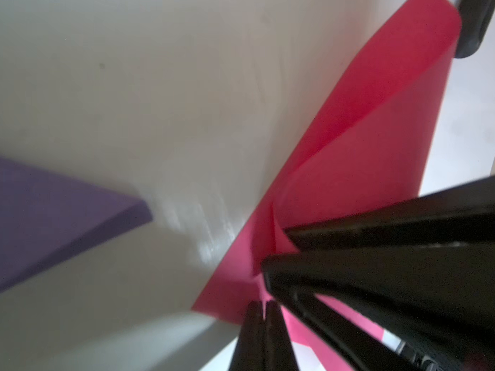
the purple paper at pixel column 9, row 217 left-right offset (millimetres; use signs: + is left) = 49
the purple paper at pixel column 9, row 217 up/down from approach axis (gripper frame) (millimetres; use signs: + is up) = 61
